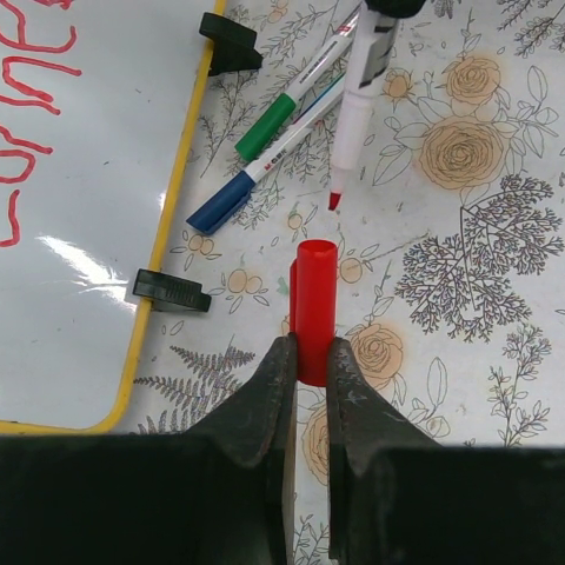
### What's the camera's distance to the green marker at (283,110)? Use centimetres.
Approximately 27.5 centimetres.

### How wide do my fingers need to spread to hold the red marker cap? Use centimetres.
That'd be about 1.2 centimetres.

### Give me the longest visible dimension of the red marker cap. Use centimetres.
It comes to about 3.9 centimetres.

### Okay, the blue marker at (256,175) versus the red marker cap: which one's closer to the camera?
That would be the red marker cap.

